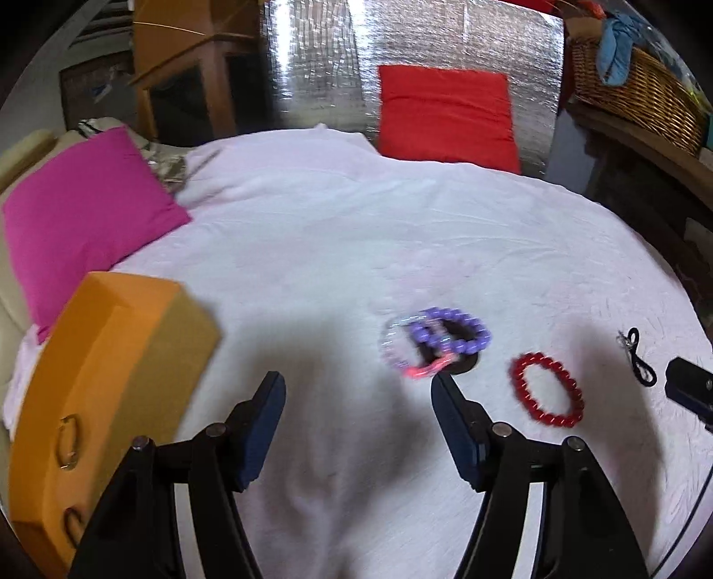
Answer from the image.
nearer of point (496, 223) and point (284, 164)	point (496, 223)
dist point (315, 114) to point (547, 454)	1051 millimetres
point (315, 114) observed depth	792 millimetres
